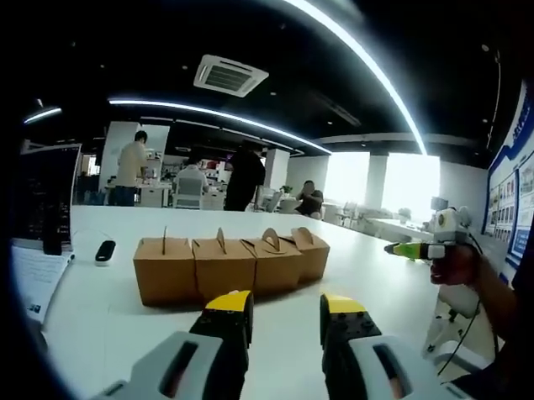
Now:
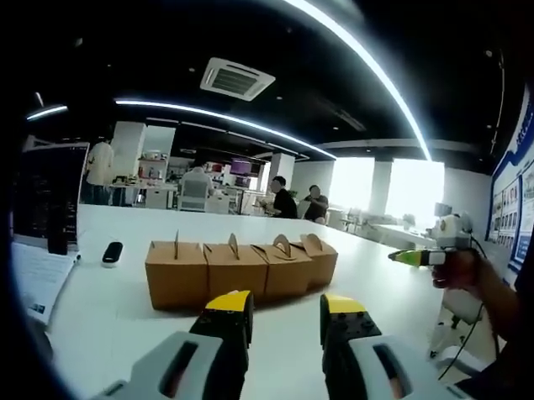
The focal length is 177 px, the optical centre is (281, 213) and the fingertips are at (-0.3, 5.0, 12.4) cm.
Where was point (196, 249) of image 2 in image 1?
[185, 244]
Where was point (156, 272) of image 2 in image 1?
[145, 268]
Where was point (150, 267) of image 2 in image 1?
[138, 263]
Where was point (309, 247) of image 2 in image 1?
[300, 241]
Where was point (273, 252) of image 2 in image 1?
[262, 246]
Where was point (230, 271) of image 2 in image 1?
[218, 265]
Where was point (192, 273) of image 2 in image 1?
[181, 268]
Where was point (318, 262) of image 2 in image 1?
[308, 256]
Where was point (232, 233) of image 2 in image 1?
[220, 227]
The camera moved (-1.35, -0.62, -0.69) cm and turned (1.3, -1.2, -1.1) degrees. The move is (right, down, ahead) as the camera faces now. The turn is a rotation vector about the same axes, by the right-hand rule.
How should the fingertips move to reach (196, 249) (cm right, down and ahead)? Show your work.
Same point in image 1: (185, 244)
Lens distortion: too large to triangulate
Depth by eye ≈ 26.9 cm
Right of the camera ≈ -14.4 cm
Down from the camera ≈ 6.0 cm
Offset = (right, down, depth) − fingertips = (-14.4, 6.0, 26.9) − (-0.3, 5.0, 12.4) = (-14.1, 1.0, 14.5) cm
Between the fingers? no
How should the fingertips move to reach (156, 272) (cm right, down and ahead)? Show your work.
Same point in image 1: (145, 268)
Lens distortion: too large to triangulate
Depth by eye ≈ 19.2 cm
Right of the camera ≈ -17.6 cm
Down from the camera ≈ 8.3 cm
Offset = (right, down, depth) − fingertips = (-17.6, 8.3, 19.2) − (-0.3, 5.0, 12.4) = (-17.3, 3.3, 6.8) cm
Between the fingers? no
